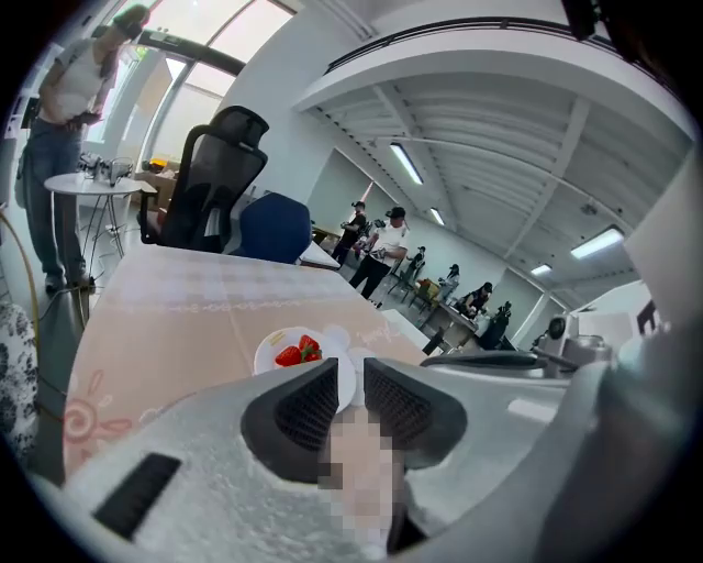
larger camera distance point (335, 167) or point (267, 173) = point (335, 167)
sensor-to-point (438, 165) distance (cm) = 254
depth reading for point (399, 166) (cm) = 344
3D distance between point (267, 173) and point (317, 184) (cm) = 121
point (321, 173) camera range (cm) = 338
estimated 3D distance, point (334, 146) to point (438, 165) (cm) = 225
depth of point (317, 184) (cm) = 351
